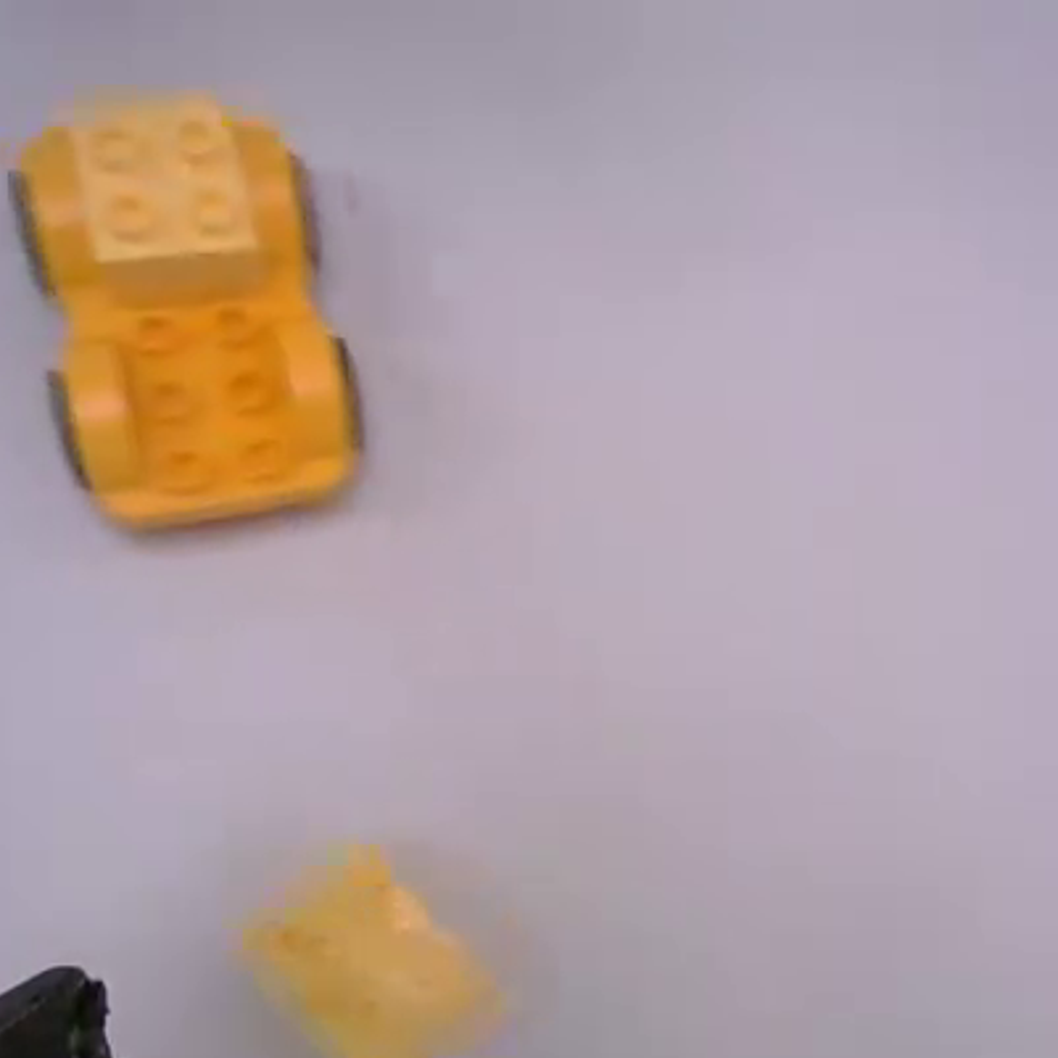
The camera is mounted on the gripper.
> What's the minimum gripper opening that fits around the yellow car located at (x=207, y=383)?
About 5.1cm, judging by the image.
> Figure out the length of the yellow car located at (x=207, y=383).
Approximately 8.7cm.
